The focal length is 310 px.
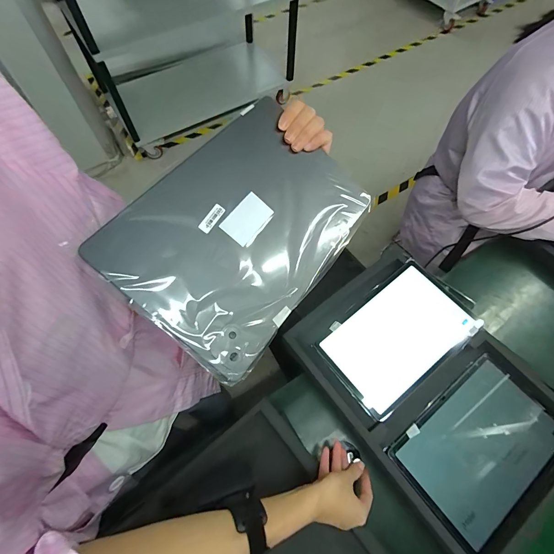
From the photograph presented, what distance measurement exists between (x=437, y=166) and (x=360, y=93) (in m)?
1.341

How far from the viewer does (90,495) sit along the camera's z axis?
356 mm

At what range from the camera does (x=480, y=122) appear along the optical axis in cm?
67.2

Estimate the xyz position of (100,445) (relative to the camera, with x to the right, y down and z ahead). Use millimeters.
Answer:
(-199, 189, 347)

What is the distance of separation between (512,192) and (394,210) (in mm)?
1091

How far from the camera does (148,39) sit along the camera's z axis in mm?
1899

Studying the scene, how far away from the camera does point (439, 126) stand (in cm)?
175.6

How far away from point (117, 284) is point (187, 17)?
7.657ft

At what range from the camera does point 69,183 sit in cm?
22.5

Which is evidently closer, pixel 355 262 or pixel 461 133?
pixel 461 133

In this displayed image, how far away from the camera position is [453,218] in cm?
89.6

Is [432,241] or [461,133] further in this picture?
[432,241]

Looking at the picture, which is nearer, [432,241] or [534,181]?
[534,181]

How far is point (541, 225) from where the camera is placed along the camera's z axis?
0.652 m

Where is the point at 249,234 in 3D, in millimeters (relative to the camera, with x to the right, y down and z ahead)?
(-27, -41, 297)

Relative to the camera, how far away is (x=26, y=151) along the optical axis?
0.206 meters

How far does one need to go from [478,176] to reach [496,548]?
646 mm

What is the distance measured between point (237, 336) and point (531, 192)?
76.1 centimetres

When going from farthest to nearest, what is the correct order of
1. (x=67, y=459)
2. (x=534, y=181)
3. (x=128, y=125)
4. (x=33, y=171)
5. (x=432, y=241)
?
(x=128, y=125), (x=432, y=241), (x=534, y=181), (x=67, y=459), (x=33, y=171)

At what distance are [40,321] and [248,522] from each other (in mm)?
286

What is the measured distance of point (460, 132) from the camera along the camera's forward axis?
2.556 feet

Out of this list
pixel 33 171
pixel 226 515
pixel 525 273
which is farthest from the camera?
pixel 525 273

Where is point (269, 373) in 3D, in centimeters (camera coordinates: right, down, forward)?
(-3.1, 39.1, 125.6)
